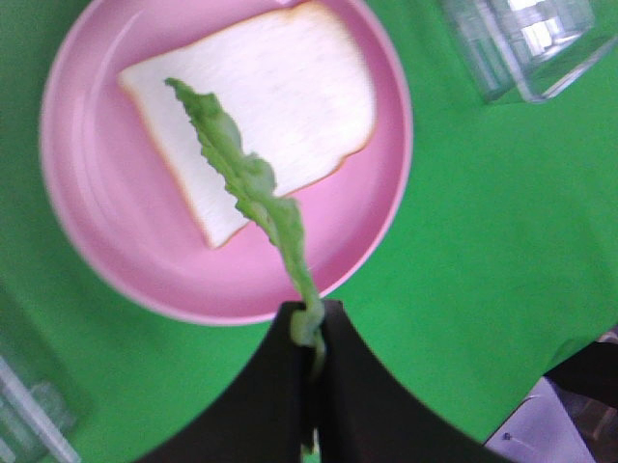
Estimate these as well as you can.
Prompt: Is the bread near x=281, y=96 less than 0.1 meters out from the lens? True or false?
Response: False.

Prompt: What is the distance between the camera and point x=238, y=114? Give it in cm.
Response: Estimated at 27 centimeters.

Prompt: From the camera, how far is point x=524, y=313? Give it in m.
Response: Its depth is about 0.38 meters.

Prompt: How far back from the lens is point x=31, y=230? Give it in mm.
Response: Point x=31, y=230 sits about 264 millimeters away.

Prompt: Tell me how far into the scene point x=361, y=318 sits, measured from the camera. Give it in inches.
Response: It's roughly 13 inches from the lens.

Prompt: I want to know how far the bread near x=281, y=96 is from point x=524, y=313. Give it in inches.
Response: I get 10 inches.

